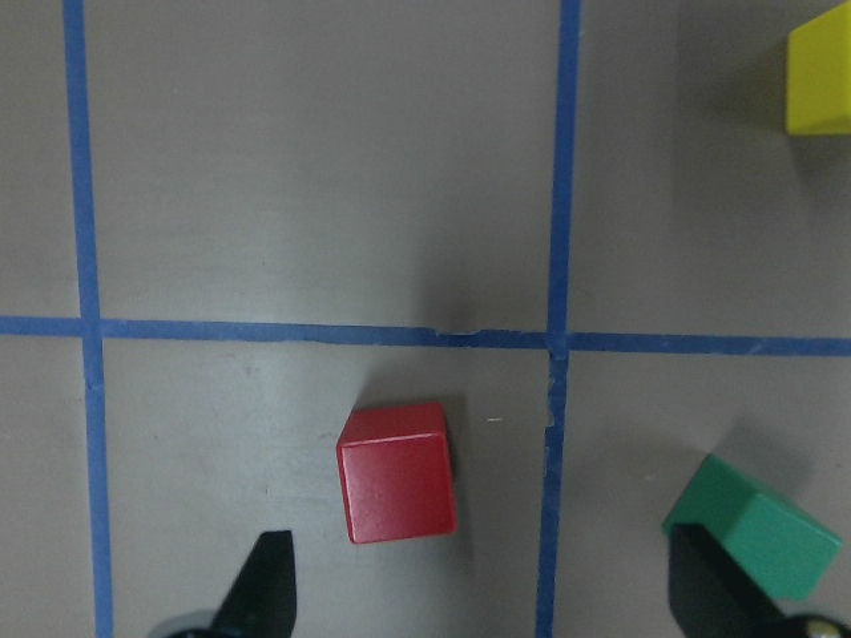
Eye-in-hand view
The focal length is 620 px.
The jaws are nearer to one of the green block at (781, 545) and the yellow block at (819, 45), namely the green block.
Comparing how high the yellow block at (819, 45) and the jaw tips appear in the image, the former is higher.
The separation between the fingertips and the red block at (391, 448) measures 11cm.
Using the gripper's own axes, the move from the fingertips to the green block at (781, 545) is 15cm to the right, 6cm down and 11cm forward.
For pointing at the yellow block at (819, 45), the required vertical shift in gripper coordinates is up.
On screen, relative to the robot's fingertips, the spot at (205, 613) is lower.
